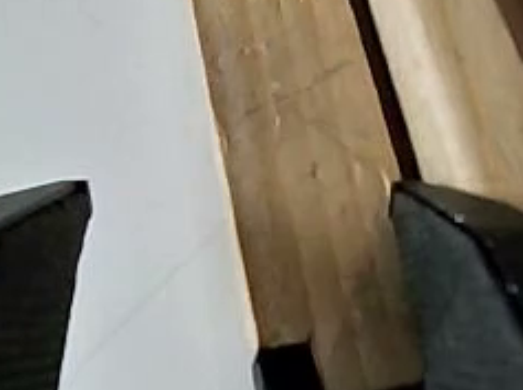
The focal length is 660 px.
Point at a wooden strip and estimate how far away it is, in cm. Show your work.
Position in the image: (310, 161)
Edges: (213, 106), (369, 74)
Size in the image = sqrt((369 - 213)**2 + (106 - 74)**2) = 159 px
Real size ~ 2.8 cm
Distance from the camera = focal length * real size / size in the image = 660 * 2.8 / 159 = 11.6 cm
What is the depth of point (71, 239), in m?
0.090
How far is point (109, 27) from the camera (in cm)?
15.0
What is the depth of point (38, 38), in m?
0.150
